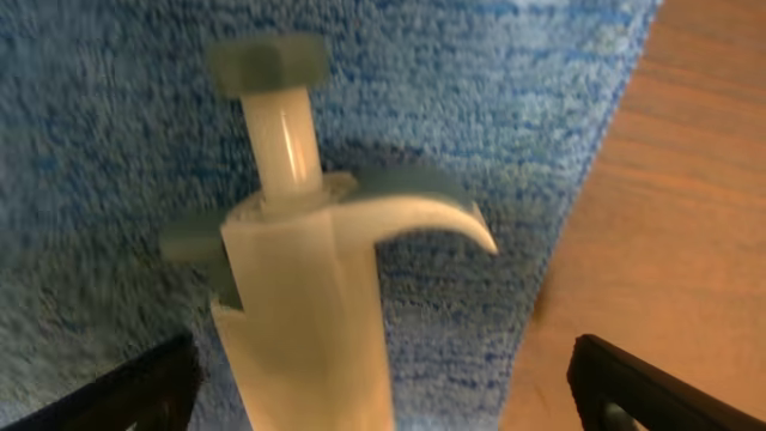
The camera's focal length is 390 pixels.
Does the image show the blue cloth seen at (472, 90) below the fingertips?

No.

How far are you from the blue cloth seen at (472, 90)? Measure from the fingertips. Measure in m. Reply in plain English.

From the fingertips, the distance to the blue cloth comes to 0.067 m.

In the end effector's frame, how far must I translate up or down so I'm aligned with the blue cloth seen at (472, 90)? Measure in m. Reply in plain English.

The gripper's vertical error to the blue cloth seen at (472, 90), expressed in its own frame, is 0.064 m up.

